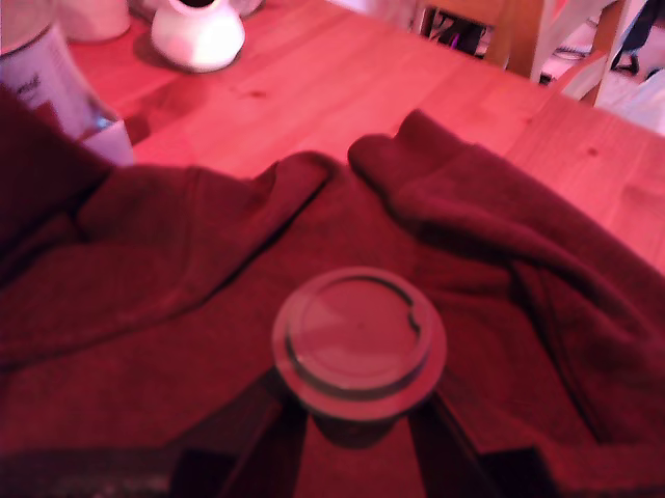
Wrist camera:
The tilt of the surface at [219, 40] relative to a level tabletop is 74 deg.
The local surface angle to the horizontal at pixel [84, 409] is 1 deg.
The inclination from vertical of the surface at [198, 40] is 17 deg.
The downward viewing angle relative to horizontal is 51 deg.
